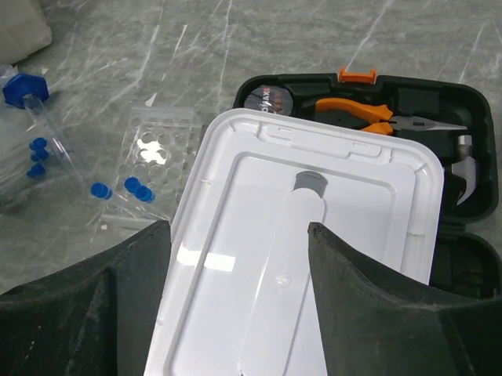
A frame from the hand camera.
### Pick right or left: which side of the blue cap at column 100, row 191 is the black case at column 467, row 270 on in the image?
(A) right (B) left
A

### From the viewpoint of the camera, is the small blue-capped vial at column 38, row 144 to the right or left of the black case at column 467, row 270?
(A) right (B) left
B

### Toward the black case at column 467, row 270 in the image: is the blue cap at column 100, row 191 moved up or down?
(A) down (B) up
A

